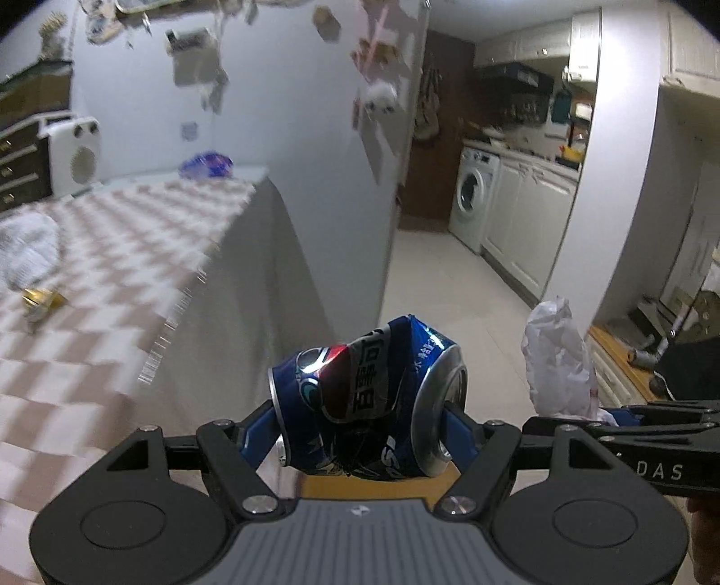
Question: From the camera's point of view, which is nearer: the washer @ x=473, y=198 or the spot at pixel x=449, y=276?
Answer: the spot at pixel x=449, y=276

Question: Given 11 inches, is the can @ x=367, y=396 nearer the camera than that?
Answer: yep

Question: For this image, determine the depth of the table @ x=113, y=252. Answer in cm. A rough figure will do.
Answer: 34 centimetres

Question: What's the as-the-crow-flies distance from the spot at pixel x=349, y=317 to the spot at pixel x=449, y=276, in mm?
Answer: 1128 millimetres

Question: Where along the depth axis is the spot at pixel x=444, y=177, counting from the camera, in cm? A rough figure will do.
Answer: 293 centimetres

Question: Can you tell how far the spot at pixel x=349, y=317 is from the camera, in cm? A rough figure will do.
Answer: 127 centimetres

